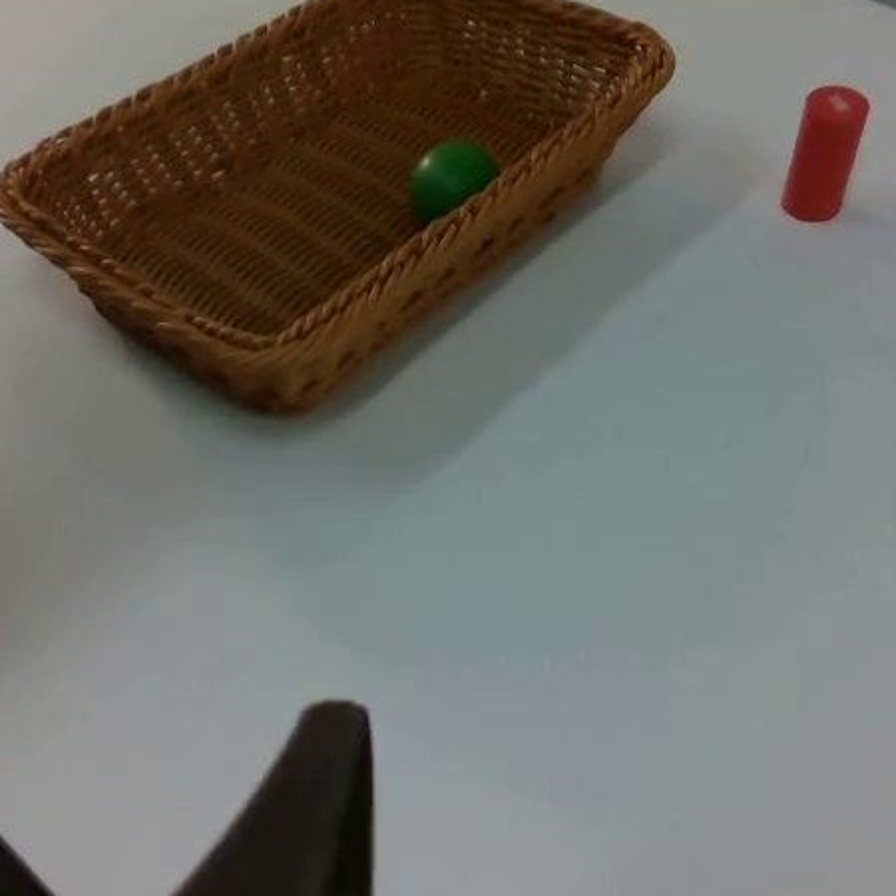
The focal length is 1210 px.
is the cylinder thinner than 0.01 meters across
no
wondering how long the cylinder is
approx. 0.067 meters
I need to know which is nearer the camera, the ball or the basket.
the basket
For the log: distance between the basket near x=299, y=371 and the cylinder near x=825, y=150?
approx. 0.282 meters
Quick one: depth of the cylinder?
approx. 0.578 meters
